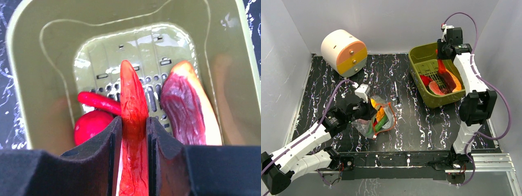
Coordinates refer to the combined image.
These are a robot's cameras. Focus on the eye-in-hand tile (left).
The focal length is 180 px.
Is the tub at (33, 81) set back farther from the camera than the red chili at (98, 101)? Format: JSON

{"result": false}

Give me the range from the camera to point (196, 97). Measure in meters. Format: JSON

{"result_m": 0.306}

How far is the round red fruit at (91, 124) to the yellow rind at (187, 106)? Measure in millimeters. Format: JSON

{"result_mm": 166}

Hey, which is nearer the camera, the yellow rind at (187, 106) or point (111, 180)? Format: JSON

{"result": "point (111, 180)"}

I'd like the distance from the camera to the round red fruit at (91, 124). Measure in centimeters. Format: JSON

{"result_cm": 28.5}

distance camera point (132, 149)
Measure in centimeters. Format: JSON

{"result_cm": 13.4}

